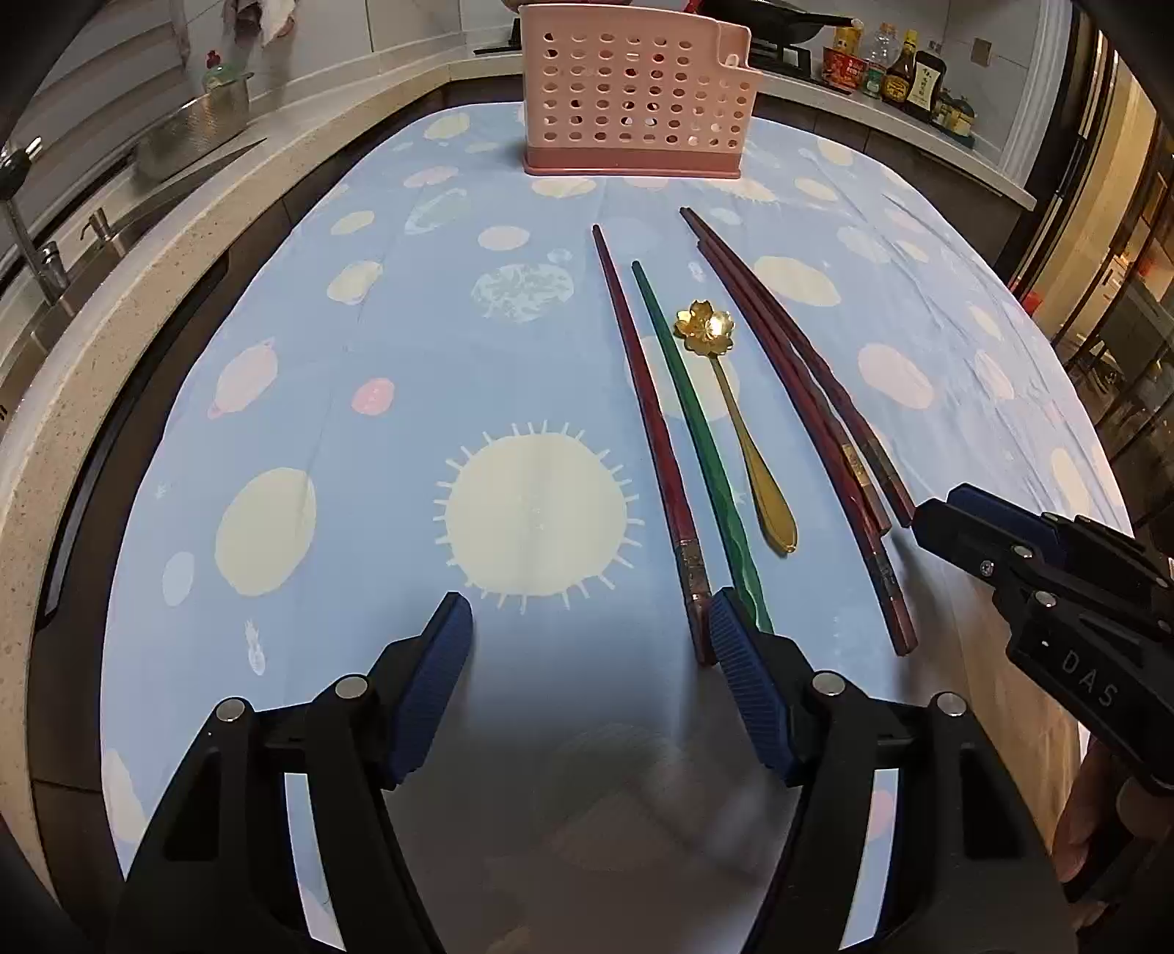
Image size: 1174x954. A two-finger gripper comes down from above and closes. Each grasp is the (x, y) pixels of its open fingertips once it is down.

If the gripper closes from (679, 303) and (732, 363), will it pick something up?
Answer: Yes

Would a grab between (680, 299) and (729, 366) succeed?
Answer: Yes

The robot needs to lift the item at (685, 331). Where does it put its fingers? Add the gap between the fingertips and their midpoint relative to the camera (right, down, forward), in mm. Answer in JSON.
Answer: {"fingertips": [[674, 294], [738, 374]], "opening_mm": 57, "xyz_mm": [53, -66, 193]}

